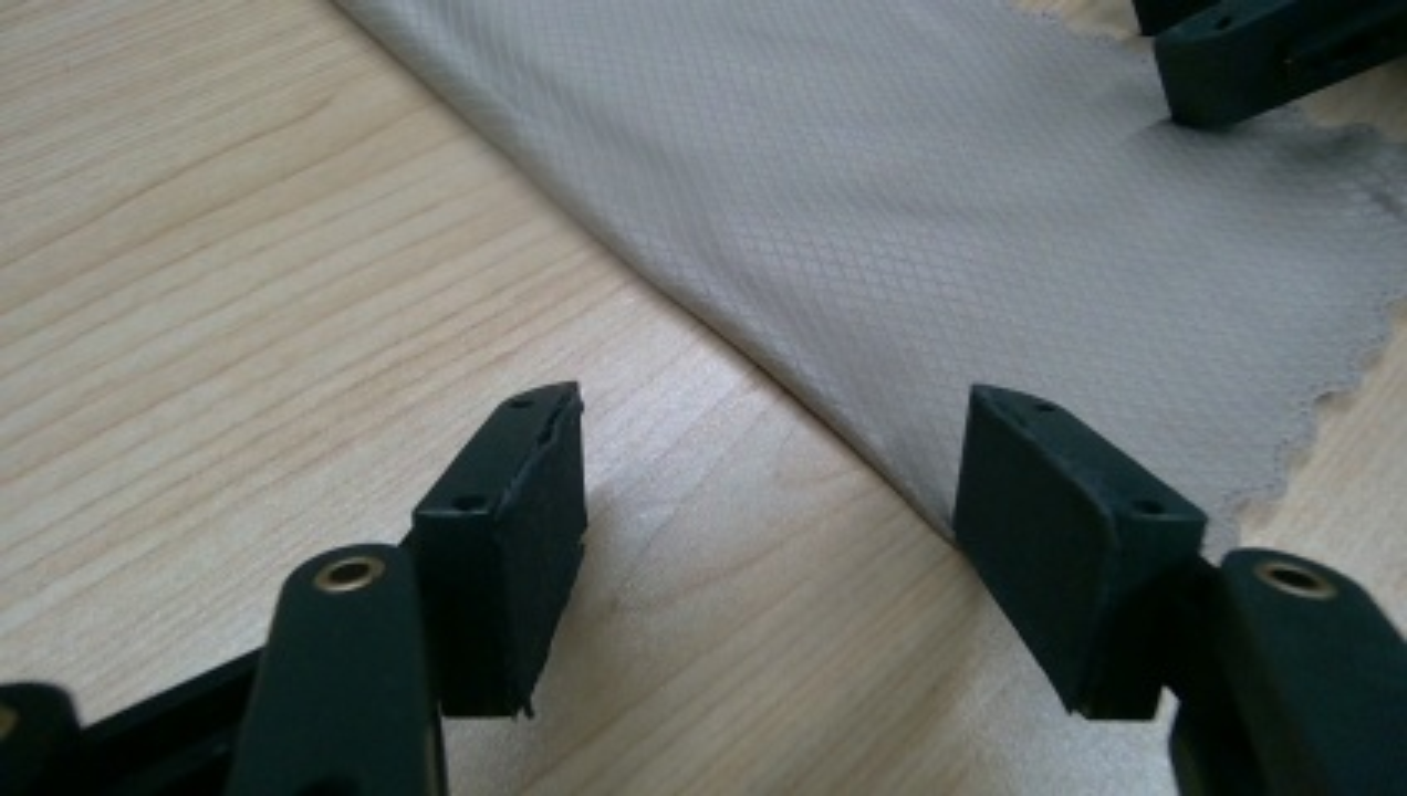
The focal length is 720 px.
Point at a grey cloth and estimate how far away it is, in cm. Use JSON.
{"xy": [897, 177], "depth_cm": 14.4}
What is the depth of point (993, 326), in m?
0.126
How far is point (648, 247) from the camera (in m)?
0.134
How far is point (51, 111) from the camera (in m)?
0.154
